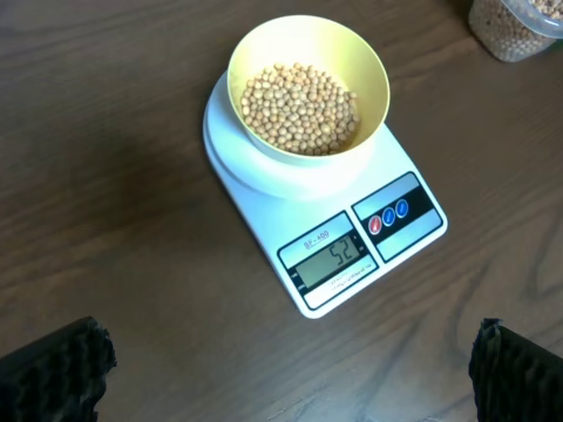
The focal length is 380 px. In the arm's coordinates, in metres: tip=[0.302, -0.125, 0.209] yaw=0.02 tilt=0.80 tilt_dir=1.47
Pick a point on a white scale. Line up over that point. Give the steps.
White scale: at (343, 220)
Where the gripper would land: (260, 343)
Error right in the picture ≈ 0.063 m
Error up in the picture ≈ 0.096 m
Picture right, in the arm's axes = (cos(yaw), sin(yaw)) = (cos(0.02), sin(0.02)) = (1.000, 0.020)
Picture up, in the arm's axes = (-sin(yaw), cos(yaw)) = (-0.020, 1.000)
Move = error right × picture right + error up × picture up = 0.063 × (1.000, 0.020) + 0.096 × (-0.020, 1.000) = (0.061, 0.097) m
New position = tip + move = (0.302, -0.125) + (0.061, 0.097) = (0.363, -0.028) m
Distance to move = √(0.061² + 0.097²) = 0.115 m
Lined up to begin with (within 0.02 m)? 0.115 ≥ 0.02, so no
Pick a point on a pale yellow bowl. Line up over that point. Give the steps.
Pale yellow bowl: at (306, 40)
Where the gripper would land: (260, 343)
Error right in the picture ≈ 0.026 m
Error up in the picture ≈ 0.229 m
Picture right, in the arm's axes = (cos(yaw), sin(yaw)) = (cos(0.02), sin(0.02)) = (1.000, 0.020)
Picture up, in the arm's axes = (-sin(yaw), cos(yaw)) = (-0.020, 1.000)
Move = error right × picture right + error up × picture up = 0.026 × (1.000, 0.020) + 0.229 × (-0.020, 1.000) = (0.021, 0.230) m
New position = tip + move = (0.302, -0.125) + (0.021, 0.230) = (0.323, 0.105) m
Distance to move = √(0.021² + 0.230²) = 0.231 m
Lined up to begin with (within 0.02 m)? 0.231 ≥ 0.02, so no
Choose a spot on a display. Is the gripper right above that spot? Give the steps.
Display: at (332, 258)
Where the gripper would land: (260, 343)
Error right in the picture ≈ 0.054 m
Error up in the picture ≈ 0.065 m
Picture right, in the arm's axes = (cos(yaw), sin(yaw)) = (cos(0.02), sin(0.02)) = (1.000, 0.020)
Picture up, in the arm's axes = (-sin(yaw), cos(yaw)) = (-0.020, 1.000)
Move = error right × picture right + error up × picture up = 0.054 × (1.000, 0.020) + 0.065 × (-0.020, 1.000) = (0.053, 0.066) m
New position = tip + move = (0.302, -0.125) + (0.053, 0.066) = (0.355, -0.059) m
Distance to move = √(0.053² + 0.066²) = 0.085 m
Lined up (within 0.02 m)? 0.085 ≥ 0.02, so no
